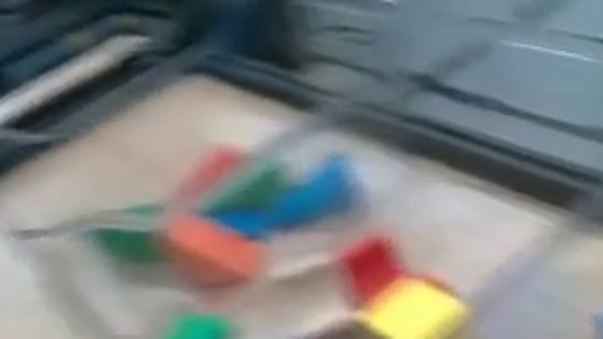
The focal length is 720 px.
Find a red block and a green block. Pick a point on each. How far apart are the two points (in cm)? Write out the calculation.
Red block: at (373, 264), depth ≈ 37.3 cm
Green block: at (131, 242), depth ≈ 49.1 cm
Gap in the image plane ≈ 16.6 cm
Depth gap = 49.1 - 37.3 = 11.8 cm
Straight-line distance = sqrt(gap in the image plane^2 + depth gap^2) = sqrt(16.6^2 + 11.8^2) = 20.4 cm
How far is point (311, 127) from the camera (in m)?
0.552
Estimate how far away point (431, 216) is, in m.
0.434
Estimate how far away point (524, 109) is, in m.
0.403
